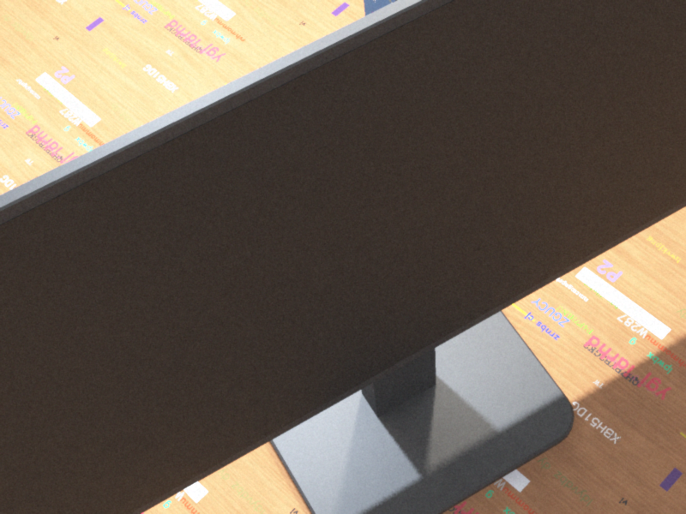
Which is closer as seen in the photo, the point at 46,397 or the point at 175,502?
the point at 46,397

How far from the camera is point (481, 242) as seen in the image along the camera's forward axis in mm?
744

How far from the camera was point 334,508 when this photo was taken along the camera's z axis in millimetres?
873

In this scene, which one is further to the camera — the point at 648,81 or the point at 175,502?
the point at 175,502

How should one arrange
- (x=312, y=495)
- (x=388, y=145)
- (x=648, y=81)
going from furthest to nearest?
(x=312, y=495)
(x=648, y=81)
(x=388, y=145)

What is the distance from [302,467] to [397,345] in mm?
155

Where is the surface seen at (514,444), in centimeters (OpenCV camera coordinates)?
(13.4, 14.6, 88.8)

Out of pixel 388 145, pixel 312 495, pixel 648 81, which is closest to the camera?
pixel 388 145

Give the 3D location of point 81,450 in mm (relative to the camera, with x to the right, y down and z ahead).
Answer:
(-155, 115, 678)

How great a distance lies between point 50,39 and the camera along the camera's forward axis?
116.0cm

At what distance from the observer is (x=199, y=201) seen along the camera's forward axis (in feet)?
1.815

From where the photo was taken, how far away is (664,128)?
2.484ft

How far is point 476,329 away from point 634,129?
262 mm

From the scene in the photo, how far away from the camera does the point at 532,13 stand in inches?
22.79

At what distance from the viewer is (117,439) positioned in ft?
2.267

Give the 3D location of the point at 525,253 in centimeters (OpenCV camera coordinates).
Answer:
(12.7, -0.3, 79.3)

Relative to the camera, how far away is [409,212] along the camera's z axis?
2.188ft

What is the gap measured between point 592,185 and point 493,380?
216 millimetres

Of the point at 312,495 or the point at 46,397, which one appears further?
the point at 312,495

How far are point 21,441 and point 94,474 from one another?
8.5 centimetres

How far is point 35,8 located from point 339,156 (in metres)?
0.707

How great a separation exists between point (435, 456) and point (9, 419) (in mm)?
379

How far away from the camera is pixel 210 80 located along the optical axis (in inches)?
43.90
